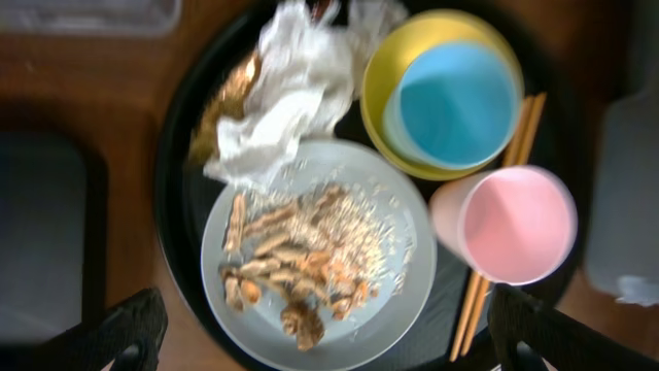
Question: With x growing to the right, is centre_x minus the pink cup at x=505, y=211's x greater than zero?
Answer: no

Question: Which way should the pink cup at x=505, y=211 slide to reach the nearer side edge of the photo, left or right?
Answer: right

